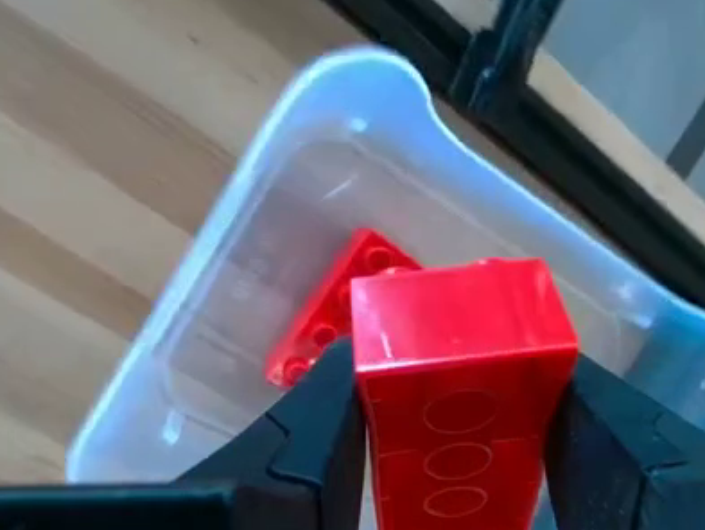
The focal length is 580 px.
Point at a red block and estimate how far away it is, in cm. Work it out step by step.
Position in the image: (465, 347)
Edge pixels: (367, 416), (562, 391)
Size in pixels = √((562 − 367)² + (416 − 391)²) = 197 px
Physical size ≈ 2.9 cm
Depth = focal length × physical size ÷ size in pixels = 580 × 2.9 ÷ 197 = 8.5 cm
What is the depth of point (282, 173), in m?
0.216
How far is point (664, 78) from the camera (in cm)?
122.8
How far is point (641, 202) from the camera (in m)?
0.236
